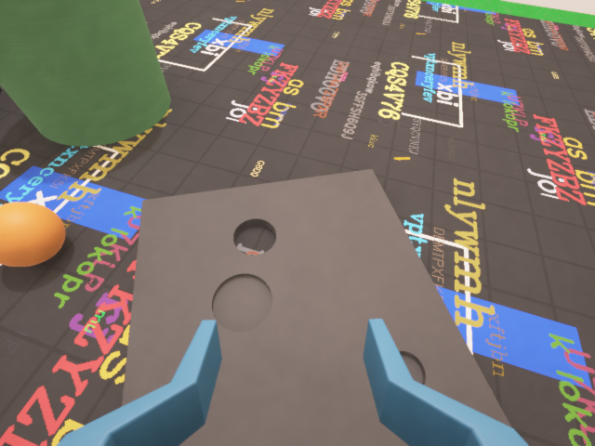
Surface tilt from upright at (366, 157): 90 deg
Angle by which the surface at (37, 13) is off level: 90 deg
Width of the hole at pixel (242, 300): 3.8 cm
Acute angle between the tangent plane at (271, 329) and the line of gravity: 90 deg
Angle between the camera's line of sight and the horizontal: 54 deg
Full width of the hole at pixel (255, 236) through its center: 3.2 cm
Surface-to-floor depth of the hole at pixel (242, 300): 0.4 cm
